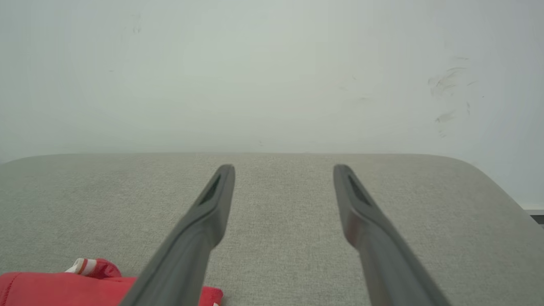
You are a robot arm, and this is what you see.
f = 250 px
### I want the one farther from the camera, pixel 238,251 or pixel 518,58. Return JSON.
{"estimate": "pixel 518,58"}

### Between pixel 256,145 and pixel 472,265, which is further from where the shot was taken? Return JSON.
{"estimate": "pixel 256,145"}

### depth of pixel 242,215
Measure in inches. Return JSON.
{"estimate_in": 14.0}

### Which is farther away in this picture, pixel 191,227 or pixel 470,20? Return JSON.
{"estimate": "pixel 470,20"}

